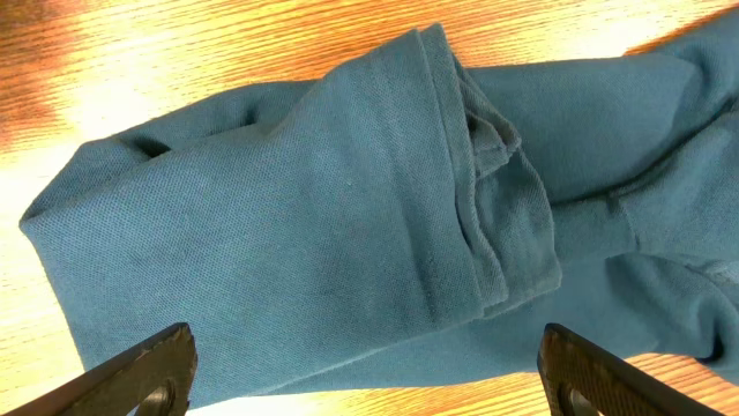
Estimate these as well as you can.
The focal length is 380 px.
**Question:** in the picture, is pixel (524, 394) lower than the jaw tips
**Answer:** Yes.

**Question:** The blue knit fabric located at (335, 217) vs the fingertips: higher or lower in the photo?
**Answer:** In the photo, the blue knit fabric located at (335, 217) appears higher than the fingertips.

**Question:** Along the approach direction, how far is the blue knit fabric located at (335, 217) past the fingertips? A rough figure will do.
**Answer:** 3in from the fingertips.

